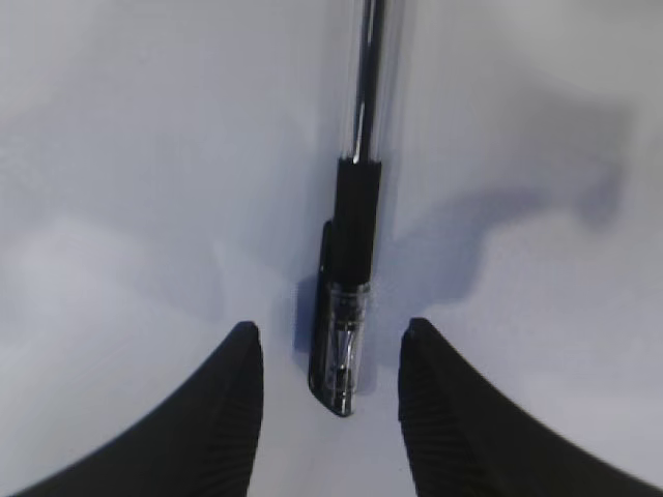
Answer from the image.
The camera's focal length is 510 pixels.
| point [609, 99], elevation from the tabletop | 0.000m |
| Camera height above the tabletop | 0.122m |
